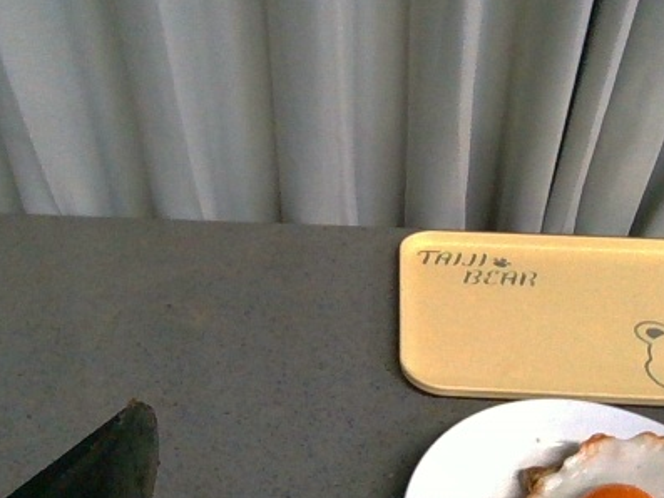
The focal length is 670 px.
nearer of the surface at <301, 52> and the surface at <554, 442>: The surface at <554, 442>
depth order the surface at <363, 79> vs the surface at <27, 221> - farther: The surface at <27, 221>
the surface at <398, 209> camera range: 0.708 meters
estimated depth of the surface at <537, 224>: 0.675 meters
